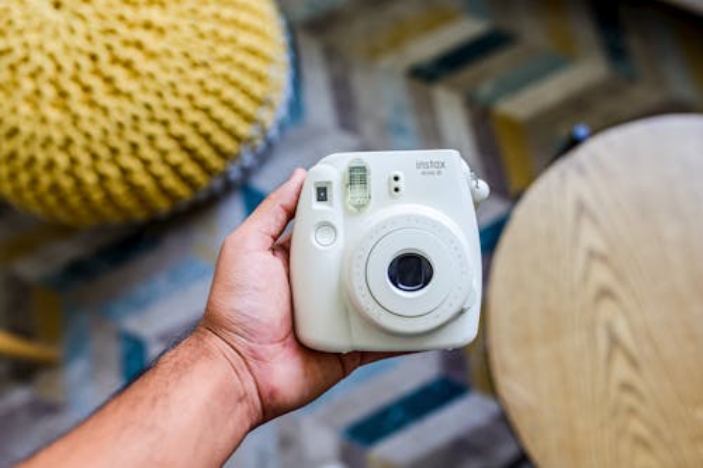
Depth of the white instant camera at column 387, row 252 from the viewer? approx. 598 mm
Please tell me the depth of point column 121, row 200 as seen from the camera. approx. 787 mm
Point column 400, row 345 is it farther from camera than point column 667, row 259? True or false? false
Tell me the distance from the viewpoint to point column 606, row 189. approx. 720 mm
